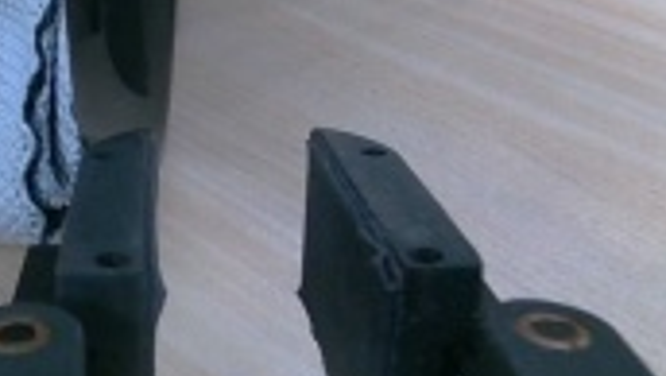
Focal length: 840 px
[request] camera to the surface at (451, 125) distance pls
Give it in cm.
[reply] about 18.6cm
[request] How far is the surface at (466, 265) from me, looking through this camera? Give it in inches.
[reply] about 3.1in
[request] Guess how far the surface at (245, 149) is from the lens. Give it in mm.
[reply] about 182mm
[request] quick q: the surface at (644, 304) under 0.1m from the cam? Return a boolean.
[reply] false
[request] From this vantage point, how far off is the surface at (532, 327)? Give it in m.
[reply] about 0.077m
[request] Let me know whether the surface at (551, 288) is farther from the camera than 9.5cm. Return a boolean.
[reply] true
